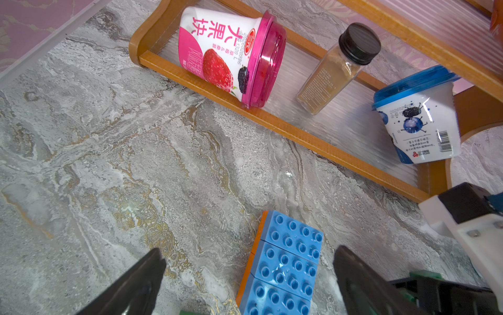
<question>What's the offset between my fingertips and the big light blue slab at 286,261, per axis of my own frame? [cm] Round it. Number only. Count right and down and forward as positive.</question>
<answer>4, 8, 5</answer>
